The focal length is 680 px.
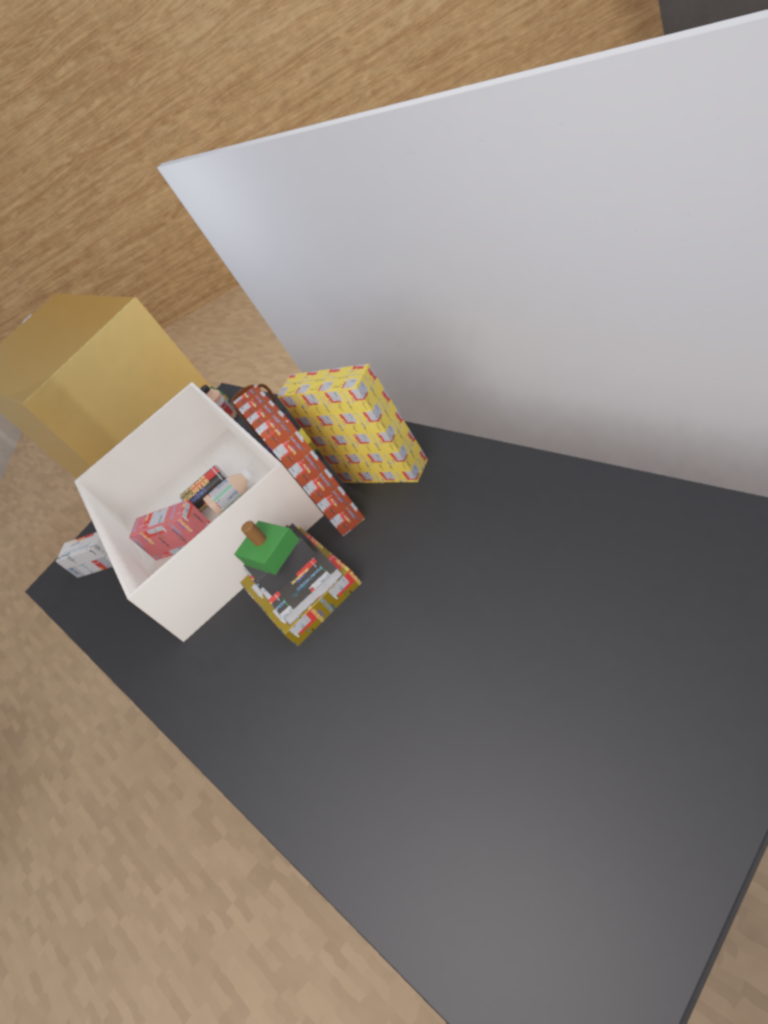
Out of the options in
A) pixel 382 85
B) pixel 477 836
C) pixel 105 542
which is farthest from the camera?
pixel 382 85

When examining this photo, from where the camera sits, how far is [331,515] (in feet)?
4.545

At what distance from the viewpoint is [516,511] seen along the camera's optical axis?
1249 millimetres

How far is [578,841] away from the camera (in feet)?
2.812

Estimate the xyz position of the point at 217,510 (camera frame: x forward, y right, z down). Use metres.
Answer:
(1.660, -0.404, -0.004)

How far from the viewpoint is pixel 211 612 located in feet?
4.774

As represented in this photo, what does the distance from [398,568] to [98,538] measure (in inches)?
34.31

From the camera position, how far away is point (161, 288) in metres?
4.768

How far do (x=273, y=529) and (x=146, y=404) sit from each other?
67.07 inches

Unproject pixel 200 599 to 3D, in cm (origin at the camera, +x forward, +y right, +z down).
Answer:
(142.7, -38.3, 18.3)

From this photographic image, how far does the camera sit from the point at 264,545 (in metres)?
1.263

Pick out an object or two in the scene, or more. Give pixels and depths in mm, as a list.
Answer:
- box (269,550): 1247 mm

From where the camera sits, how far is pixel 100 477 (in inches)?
71.37

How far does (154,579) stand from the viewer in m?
1.351

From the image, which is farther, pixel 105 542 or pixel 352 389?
pixel 105 542

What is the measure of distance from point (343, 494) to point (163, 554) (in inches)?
21.97

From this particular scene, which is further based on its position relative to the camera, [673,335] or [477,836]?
[673,335]

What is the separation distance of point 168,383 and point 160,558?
1318 mm
